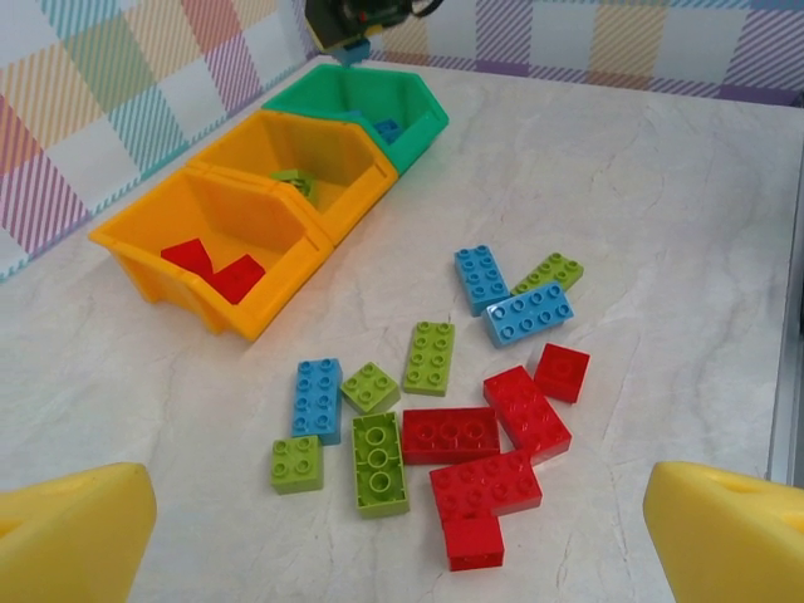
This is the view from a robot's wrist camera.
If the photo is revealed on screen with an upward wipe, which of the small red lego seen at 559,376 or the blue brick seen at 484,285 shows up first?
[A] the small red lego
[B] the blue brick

[A]

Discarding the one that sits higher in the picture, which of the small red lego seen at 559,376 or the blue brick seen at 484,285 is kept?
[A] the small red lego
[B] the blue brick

[A]

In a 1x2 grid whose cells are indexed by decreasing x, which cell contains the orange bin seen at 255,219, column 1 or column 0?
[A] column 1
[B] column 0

[A]

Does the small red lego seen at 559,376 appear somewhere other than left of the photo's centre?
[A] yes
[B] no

[A]

